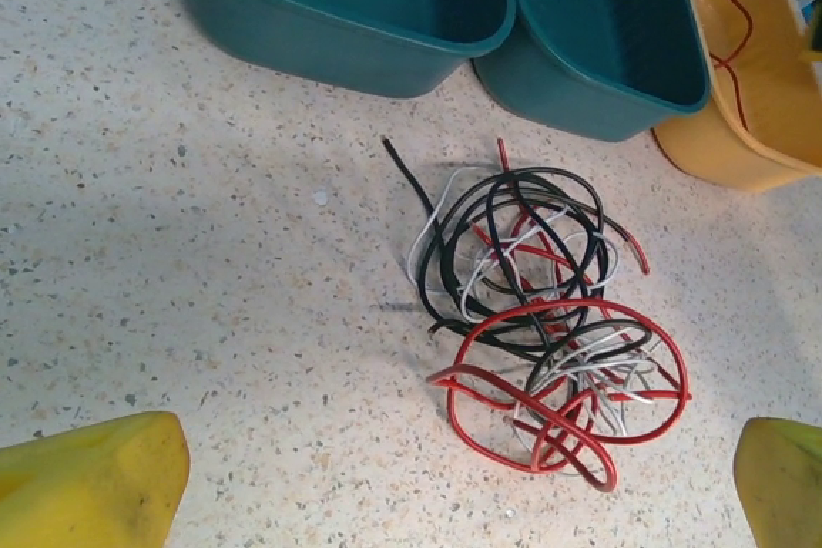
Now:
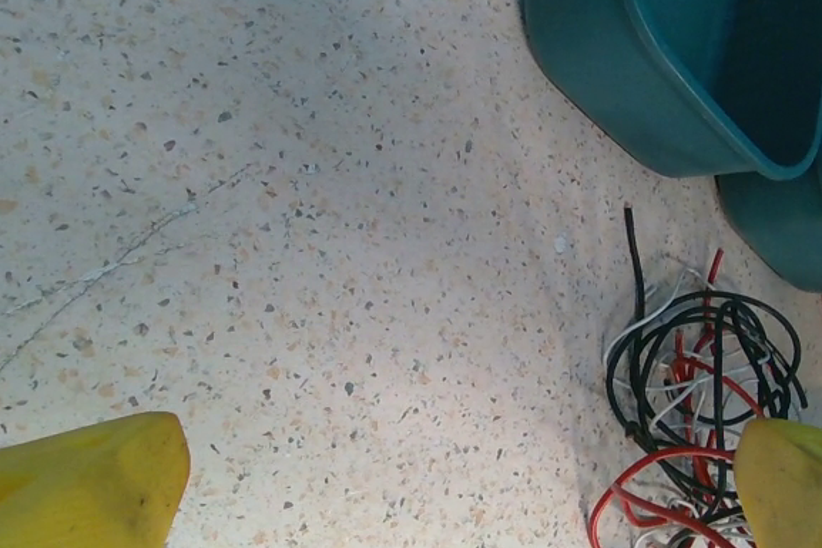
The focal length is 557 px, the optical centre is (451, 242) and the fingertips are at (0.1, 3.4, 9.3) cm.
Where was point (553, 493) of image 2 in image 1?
[403, 413]
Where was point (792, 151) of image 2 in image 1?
[487, 26]
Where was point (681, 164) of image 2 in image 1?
[410, 81]
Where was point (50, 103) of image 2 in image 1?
out of view
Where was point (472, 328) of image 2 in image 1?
[249, 302]
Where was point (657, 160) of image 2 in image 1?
[389, 87]
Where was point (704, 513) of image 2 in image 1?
[576, 370]
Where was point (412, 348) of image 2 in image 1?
[188, 341]
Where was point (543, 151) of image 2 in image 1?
[269, 125]
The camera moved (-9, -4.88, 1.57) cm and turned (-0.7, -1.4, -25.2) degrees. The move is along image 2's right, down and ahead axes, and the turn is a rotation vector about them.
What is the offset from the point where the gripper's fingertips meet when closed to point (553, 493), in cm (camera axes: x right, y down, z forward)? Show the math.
In image 1: (403, 413)
Lens distortion: small
With the camera's turn undone = (403, 413) rotated by (0.7, 1.4, 25.2) degrees = (350, 372)
Shift in x = 350 - 553 = -203 px
Pixels from centre = 350 - 451 = -101 px
Depth = (focal length * move right - pixels from centre * move ahead) / shift = (557 * (-9) - (-101) * 1.57) / (-203) = (-5013 - (-158.57)) / (-203) = -4854.43 / (-203) = 23.9 cm
Right of the camera = (x - centre x) * depth / focal length = (553 - 451) * 23.9 / 557 = 4.4 cm
Down from the camera = (y - centre y) * depth / focal length = (493 - 242) * 23.9 / 557 = 10.8 cm
Offset = (right, down, depth) - fingertips = (4.4, 10.8, 23.9) - (0.1, 3.4, 9.3) = (4.3, 7.4, 14.6) cm
Would the fingertips close on that exact spot? no
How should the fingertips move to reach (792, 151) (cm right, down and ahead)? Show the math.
In image 1: (487, 26)
Lens distortion: small
With the camera's turn undone = (487, 26) rotated by (0.7, 1.4, 25.2) degrees = (591, 57)
Shift in x = 591 - 792 = -201 px
Pixels from centre = 591 - 451 = 140 px
Depth = (focal length * move right - pixels from centre * move ahead) / shift = (557 * (-9) - 140 * 1.57) / (-201) = (-5013 - 219.8) / (-201) = -5232.8 / (-201) = 26.0 cm
Right of the camera ≈ 16.1 cm
Down from the camera ≈ -4.3 cm
Offset = (right, down, depth) - fingertips = (16.1, -4.3, 26.0) - (0.1, 3.4, 9.3) = (16.0, -7.7, 16.7) cm
Would the fingertips close on that exact spot? no
